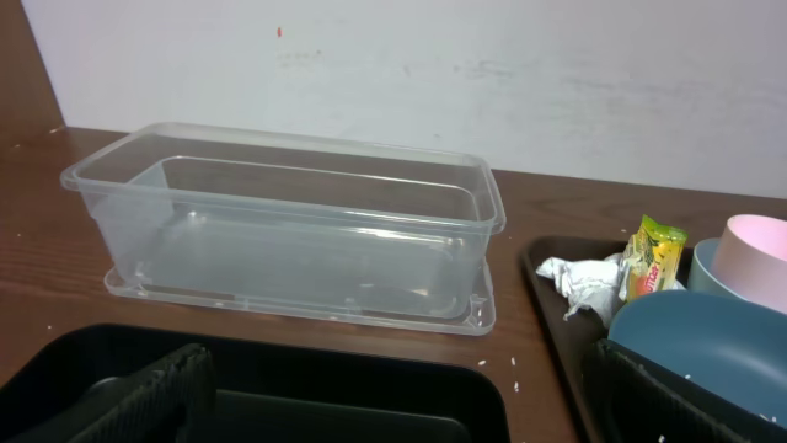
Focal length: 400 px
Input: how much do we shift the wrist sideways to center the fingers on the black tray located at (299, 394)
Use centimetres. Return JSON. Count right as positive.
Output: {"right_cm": -6.2}
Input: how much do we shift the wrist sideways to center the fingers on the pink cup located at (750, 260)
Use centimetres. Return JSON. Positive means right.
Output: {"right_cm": 27.5}
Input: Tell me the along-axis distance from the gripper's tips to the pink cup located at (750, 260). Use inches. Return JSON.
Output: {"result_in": 7.6}
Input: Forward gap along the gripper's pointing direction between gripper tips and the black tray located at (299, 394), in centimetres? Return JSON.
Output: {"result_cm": 11.2}
